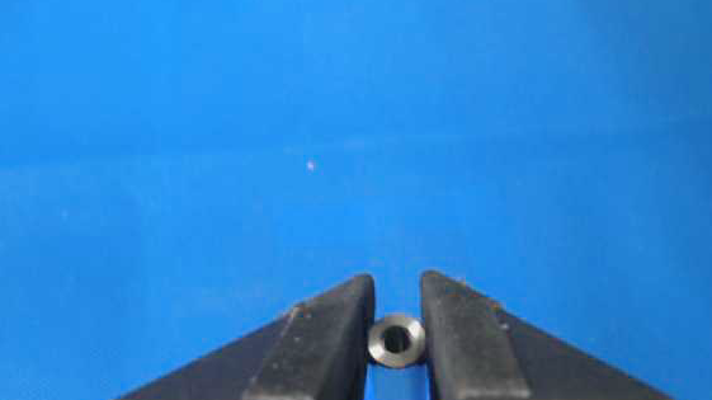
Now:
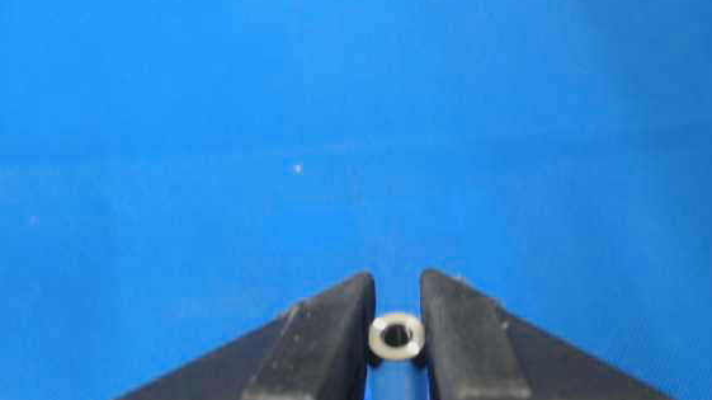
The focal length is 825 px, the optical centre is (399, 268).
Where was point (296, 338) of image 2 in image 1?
on the gripper
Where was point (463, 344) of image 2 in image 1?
on the gripper
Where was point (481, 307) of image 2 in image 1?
on the gripper
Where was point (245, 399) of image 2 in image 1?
on the gripper
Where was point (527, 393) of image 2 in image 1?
on the gripper
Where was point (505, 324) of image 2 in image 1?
on the gripper
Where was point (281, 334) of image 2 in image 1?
on the gripper
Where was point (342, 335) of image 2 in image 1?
on the gripper
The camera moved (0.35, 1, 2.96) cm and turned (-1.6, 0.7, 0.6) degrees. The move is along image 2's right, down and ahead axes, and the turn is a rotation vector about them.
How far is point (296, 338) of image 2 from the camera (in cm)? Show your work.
Match in image 1: it moves with the camera, so can't triangulate
Depth ≈ 11.8 cm
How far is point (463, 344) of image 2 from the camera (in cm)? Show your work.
Match in image 1: it moves with the camera, so can't triangulate
Depth ≈ 11.5 cm
